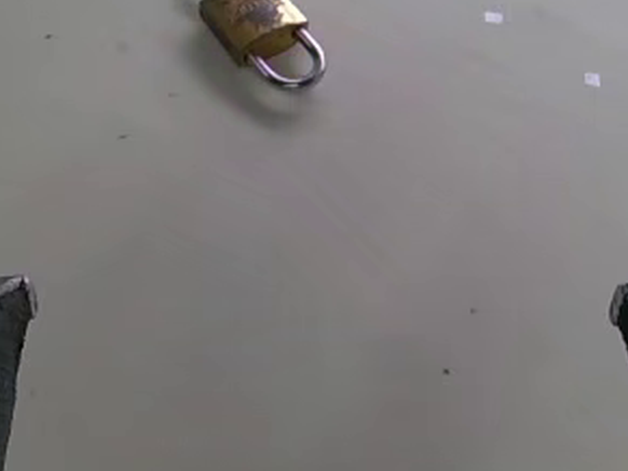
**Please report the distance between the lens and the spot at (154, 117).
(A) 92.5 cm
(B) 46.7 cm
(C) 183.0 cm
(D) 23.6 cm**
(D)

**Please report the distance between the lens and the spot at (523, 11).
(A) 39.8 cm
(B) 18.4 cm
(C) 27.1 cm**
(C)

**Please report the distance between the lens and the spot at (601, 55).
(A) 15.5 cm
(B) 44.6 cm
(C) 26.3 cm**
(C)

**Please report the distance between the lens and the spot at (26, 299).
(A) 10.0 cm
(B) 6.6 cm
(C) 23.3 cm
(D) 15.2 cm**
(A)

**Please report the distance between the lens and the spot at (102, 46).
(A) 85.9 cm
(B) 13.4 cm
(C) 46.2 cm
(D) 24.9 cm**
(D)

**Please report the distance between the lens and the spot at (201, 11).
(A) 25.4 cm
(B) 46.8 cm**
(A)

